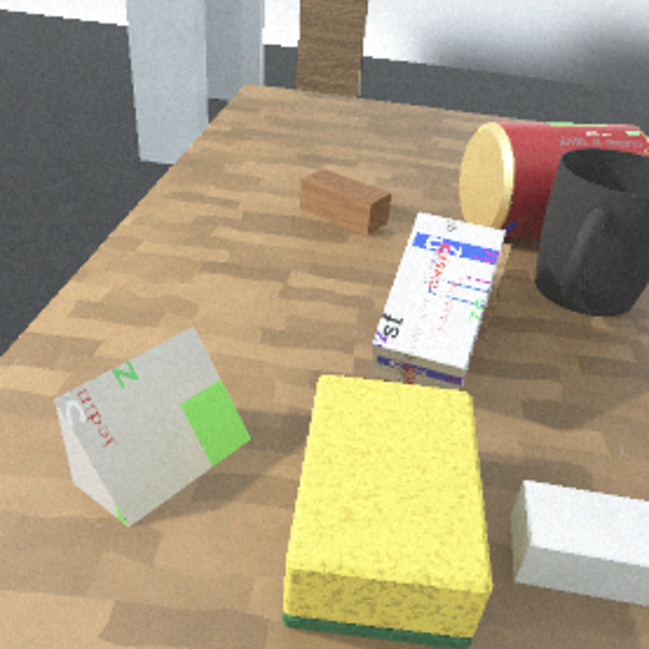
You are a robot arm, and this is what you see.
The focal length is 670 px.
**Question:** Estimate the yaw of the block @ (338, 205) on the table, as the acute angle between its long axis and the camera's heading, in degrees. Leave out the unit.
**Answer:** 57

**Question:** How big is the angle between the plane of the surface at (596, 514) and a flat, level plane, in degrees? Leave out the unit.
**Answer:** 0

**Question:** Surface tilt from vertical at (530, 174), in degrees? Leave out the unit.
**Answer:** 29

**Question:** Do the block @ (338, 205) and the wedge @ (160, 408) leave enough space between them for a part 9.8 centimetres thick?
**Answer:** Yep

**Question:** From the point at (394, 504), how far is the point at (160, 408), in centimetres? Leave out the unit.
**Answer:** 10.1

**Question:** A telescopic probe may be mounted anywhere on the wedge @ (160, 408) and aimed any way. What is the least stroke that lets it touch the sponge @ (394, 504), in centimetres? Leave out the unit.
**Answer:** 2.6

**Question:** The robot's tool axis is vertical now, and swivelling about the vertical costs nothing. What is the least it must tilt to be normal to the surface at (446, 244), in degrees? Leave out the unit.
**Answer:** 30

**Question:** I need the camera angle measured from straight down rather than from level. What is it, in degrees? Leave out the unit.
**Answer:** 57

